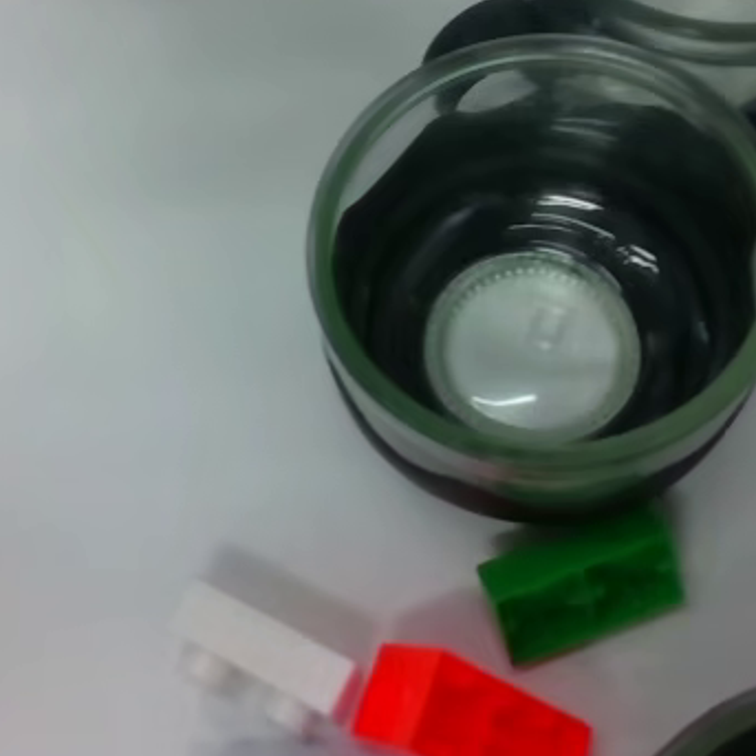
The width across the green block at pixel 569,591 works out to 1.6cm.
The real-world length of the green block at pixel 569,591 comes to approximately 3.1cm.
